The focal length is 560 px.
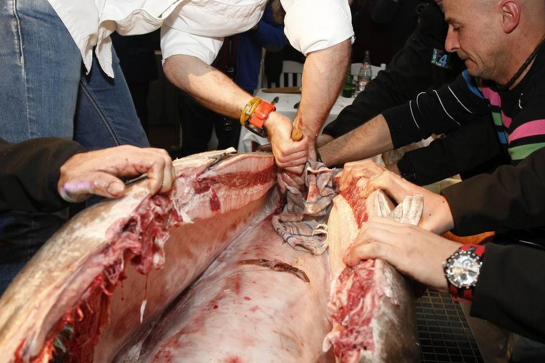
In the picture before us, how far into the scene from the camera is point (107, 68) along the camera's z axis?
6.61ft

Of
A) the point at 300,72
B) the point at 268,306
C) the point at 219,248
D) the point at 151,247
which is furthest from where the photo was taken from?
the point at 300,72

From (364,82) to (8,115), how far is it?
340cm

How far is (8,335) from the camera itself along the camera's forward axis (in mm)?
810

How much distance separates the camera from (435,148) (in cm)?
268

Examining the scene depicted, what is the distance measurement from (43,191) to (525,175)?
1.33 metres

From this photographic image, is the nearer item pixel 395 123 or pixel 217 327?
pixel 217 327

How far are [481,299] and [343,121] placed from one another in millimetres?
1908

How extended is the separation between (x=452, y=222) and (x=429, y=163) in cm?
102

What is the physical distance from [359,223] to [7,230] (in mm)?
1027

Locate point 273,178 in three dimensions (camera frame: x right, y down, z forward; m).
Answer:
(0.00, -0.01, 2.00)

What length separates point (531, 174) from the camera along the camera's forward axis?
1.66 metres

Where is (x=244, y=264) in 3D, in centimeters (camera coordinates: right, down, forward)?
(-8, 24, 163)

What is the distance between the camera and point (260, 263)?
5.36 ft

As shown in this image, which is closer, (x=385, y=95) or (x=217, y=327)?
(x=217, y=327)

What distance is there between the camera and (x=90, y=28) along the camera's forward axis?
1770mm

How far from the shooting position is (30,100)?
162 centimetres

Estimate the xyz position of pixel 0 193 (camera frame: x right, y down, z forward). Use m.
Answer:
(-0.64, 0.03, 1.34)

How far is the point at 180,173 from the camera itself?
1.35 m

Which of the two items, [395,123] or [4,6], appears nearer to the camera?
[4,6]

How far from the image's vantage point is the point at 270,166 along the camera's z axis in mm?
1924

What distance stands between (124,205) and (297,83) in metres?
5.40

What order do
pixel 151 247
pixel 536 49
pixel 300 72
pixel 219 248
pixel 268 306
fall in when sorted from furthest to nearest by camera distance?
pixel 300 72 → pixel 536 49 → pixel 219 248 → pixel 268 306 → pixel 151 247
